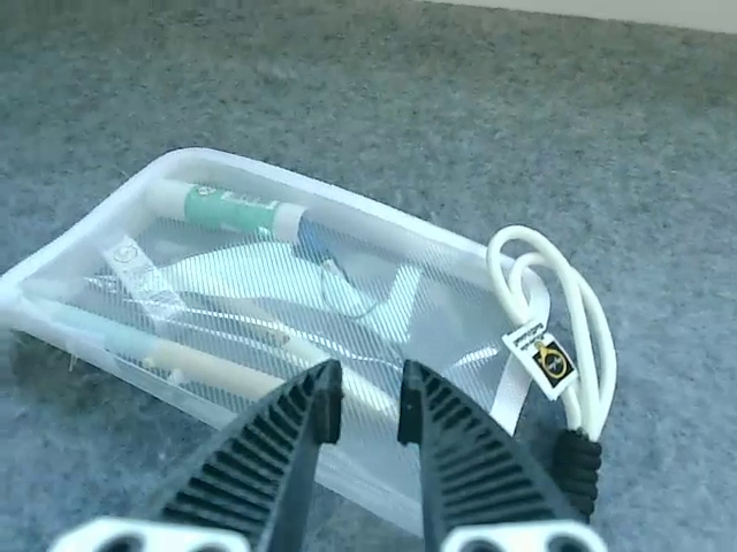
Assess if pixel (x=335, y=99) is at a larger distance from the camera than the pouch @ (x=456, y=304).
Yes

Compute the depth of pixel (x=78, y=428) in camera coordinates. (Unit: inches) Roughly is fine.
Approx. 8 in

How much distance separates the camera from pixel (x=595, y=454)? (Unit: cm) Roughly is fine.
Approx. 20 cm

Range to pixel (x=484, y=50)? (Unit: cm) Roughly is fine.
Approx. 41 cm

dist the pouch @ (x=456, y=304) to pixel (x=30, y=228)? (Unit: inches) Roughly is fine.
Approx. 9 in

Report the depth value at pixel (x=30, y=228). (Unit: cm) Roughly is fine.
Approx. 27 cm

